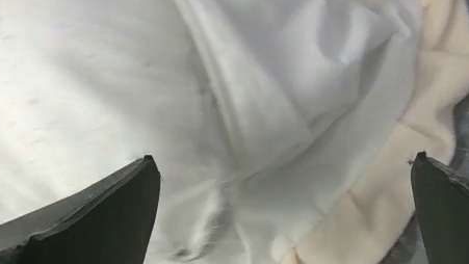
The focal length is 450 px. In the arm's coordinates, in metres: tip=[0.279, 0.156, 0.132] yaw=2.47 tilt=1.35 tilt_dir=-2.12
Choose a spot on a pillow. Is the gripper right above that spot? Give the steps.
Pillow: pixel (6, 53)
Going straight down, the gripper lands at: (395, 228)
Error right in the picture ≈ -0.114 m
Error up in the picture ≈ 0.057 m
Picture right, in the arm's axes = (cos(yaw), sin(yaw)) = (cos(2.47), sin(2.47)) = (-0.783, 0.622)
Picture up, in the arm's axes = (-sin(yaw), cos(yaw)) = (-0.622, -0.783)
Move = error right × picture right + error up × picture up = -0.114 × (-0.783, 0.622) + 0.057 × (-0.622, -0.783) = (0.054, -0.116) m
Target = tip + move = (0.279, 0.156) + (0.054, -0.116) = (0.333, 0.040) m
Distance to move = √(0.054² + (-0.116)²) = 0.128 m
Lined up (within 0.02 m)? 0.128 ≥ 0.02, so no
